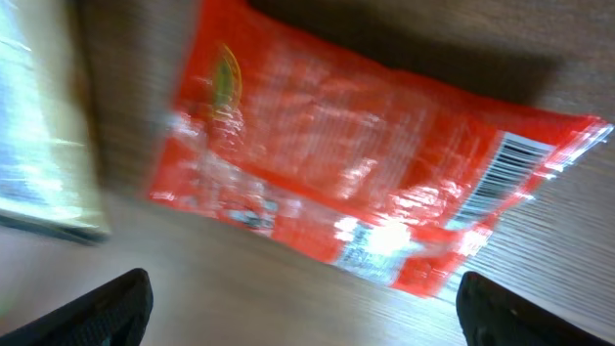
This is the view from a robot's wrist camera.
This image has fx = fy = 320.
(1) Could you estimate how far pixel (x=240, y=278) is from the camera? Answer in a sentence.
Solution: The estimated depth of pixel (x=240, y=278) from the camera is 209 mm.
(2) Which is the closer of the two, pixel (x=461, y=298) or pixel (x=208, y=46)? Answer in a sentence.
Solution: Looking at pixel (x=461, y=298) and pixel (x=208, y=46), the camera sits closer to pixel (x=461, y=298).
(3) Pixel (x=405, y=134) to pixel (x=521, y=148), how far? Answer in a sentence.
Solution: Between pixel (x=405, y=134) and pixel (x=521, y=148), the distance is 40 mm.
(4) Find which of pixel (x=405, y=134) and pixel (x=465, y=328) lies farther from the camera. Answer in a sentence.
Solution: Checking pixel (x=405, y=134) against pixel (x=465, y=328), the farther from the camera turns out to be pixel (x=405, y=134).
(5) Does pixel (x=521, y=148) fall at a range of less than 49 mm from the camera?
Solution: No
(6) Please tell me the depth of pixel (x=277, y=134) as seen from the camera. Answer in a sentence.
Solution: Pixel (x=277, y=134) is at a depth of 124 mm.
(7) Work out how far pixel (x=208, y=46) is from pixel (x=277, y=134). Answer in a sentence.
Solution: In the real scene, pixel (x=208, y=46) and pixel (x=277, y=134) are separated by 45 mm, point to point.
